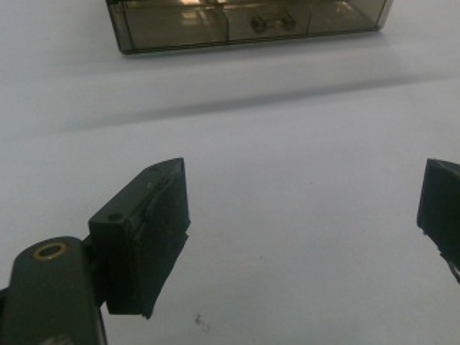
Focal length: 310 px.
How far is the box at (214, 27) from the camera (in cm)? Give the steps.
True size ≈ 23.4 cm
Edges: (112, 27), (381, 27)
Size in the image = 381 - 112 = 269 px
Distance from the camera = focal length · true size / size in the image = 310 · 23.4 / 269 = 27.0 cm
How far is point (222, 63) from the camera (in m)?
0.243
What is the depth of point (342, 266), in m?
0.148
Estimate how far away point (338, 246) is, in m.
0.154
